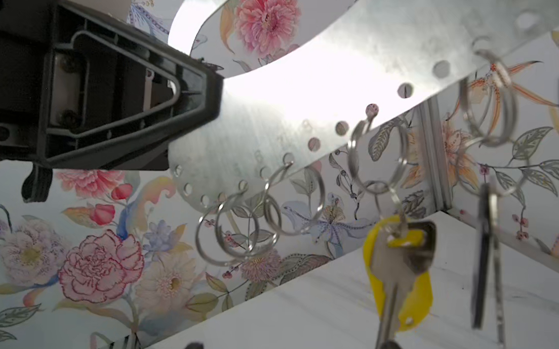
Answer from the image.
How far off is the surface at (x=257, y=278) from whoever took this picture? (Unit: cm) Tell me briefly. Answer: That's 76.0 centimetres.
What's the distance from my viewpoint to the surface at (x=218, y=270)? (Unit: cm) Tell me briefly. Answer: Roughly 73.3 centimetres.
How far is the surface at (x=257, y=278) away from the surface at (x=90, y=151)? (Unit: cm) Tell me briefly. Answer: Just about 66.1 centimetres.
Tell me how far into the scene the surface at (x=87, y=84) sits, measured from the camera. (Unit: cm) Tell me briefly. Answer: It's roughly 14.6 centimetres from the lens.
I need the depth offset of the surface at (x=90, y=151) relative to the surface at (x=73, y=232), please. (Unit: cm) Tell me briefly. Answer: Roughly -50.6 centimetres.
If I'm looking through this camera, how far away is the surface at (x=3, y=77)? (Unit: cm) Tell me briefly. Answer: Looks like 13.8 centimetres.
